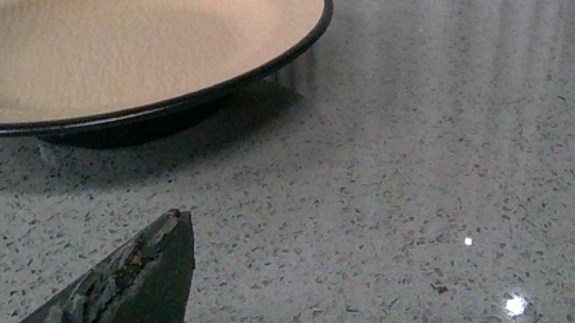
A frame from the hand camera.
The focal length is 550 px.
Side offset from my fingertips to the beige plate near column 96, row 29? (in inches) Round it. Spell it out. left by seven inches
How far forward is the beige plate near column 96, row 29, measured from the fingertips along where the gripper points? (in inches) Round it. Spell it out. nine inches
